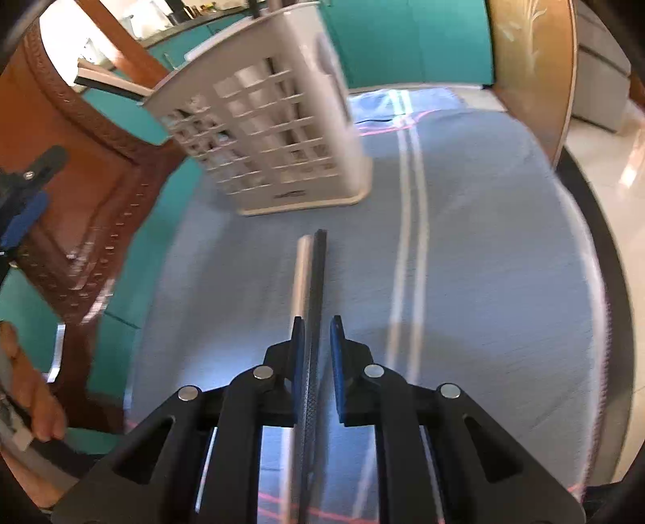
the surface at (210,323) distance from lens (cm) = 17.9
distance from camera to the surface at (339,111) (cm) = 13.4
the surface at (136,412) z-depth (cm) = 15.2
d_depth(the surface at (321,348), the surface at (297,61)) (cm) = 4.3
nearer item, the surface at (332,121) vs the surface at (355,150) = surface at (332,121)
